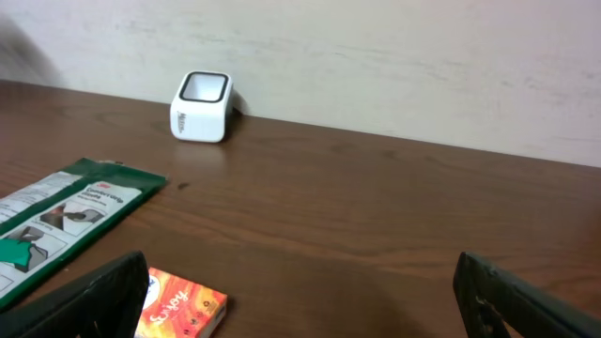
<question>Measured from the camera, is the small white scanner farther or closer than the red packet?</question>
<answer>farther</answer>
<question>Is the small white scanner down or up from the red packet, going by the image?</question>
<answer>up</answer>
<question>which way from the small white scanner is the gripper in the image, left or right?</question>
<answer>right</answer>
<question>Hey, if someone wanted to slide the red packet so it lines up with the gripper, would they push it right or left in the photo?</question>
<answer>right</answer>
